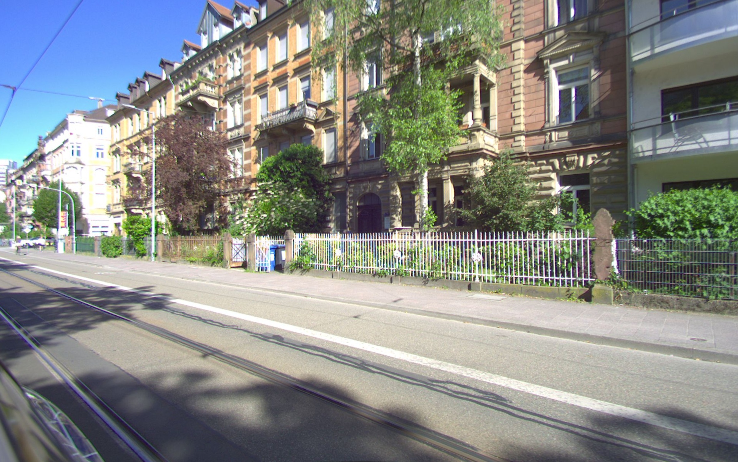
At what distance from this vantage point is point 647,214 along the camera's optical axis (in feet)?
32.3

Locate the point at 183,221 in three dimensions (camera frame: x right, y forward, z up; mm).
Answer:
(-9882, 21106, 442)

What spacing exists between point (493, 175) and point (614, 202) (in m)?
4.03

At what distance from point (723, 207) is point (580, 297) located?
4397 mm

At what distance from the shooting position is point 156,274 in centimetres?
1618

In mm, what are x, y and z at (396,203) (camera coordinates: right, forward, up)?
(1381, 16225, 1057)

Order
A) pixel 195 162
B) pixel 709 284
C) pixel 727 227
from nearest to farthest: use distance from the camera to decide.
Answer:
1. pixel 709 284
2. pixel 727 227
3. pixel 195 162

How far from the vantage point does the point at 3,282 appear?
1334 cm

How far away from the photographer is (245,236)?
17.9 meters

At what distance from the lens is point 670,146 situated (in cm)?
1081

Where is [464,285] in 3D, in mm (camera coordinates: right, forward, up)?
(2586, 9841, -1375)

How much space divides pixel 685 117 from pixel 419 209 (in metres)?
8.54

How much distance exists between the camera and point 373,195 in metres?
19.9

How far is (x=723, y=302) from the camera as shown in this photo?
6625mm

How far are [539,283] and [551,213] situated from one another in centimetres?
371

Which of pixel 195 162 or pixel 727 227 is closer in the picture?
pixel 727 227

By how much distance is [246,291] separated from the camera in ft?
34.7

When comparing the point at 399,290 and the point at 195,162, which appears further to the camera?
the point at 195,162

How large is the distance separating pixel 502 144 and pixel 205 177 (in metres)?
18.7

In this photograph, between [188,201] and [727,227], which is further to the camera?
[188,201]

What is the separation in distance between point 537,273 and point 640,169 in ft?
21.3

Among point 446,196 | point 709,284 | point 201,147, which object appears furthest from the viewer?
point 201,147

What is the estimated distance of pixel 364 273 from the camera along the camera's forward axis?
472 inches
